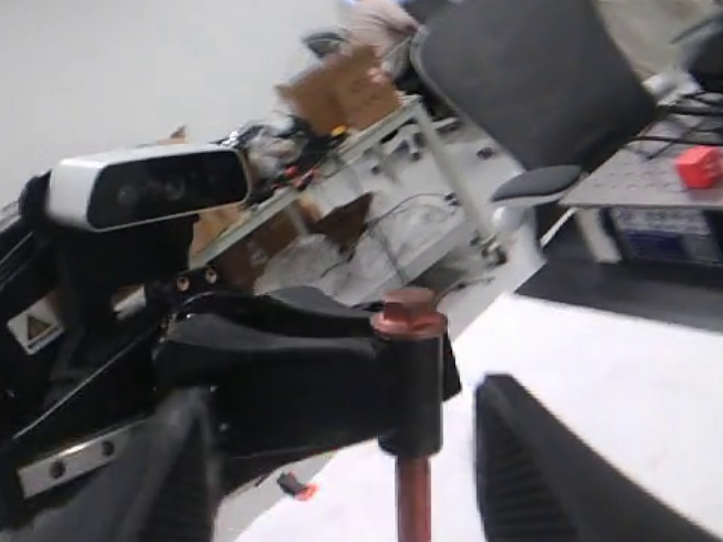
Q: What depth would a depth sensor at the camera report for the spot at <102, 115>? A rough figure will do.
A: Roughly 3.3 meters
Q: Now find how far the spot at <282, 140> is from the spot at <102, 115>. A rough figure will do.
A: Roughly 1.2 meters
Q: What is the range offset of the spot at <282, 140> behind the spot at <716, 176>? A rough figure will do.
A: Roughly 1.9 meters
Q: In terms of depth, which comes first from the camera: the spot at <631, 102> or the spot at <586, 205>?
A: The spot at <586, 205>
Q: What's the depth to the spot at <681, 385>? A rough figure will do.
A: Roughly 0.6 meters
